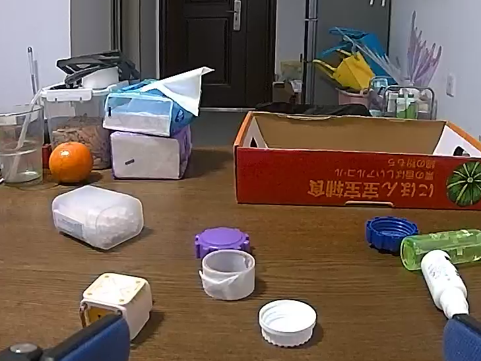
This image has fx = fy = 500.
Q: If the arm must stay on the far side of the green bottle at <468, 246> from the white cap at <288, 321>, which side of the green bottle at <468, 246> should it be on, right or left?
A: right
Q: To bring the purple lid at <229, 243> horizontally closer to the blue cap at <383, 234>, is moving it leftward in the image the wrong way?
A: yes
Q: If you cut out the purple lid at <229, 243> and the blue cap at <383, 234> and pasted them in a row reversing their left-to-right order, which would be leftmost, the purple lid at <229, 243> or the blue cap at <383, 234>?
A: the blue cap
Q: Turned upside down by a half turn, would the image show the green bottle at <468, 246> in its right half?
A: no
